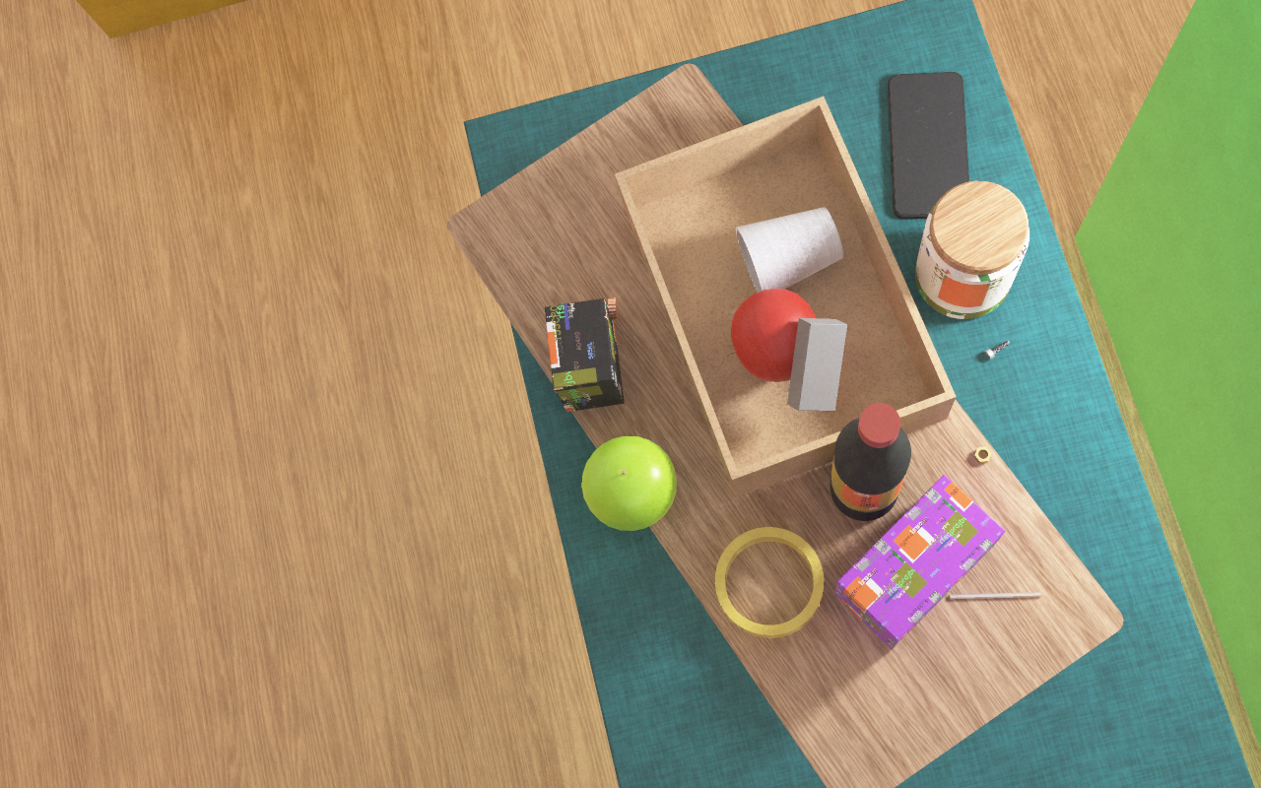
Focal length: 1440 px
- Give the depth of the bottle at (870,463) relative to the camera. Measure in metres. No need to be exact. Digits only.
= 1.1
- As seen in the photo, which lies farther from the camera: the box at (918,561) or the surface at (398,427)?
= surface at (398,427)
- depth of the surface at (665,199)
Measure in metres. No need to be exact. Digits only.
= 1.4
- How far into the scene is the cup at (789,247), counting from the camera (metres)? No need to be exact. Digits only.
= 1.3
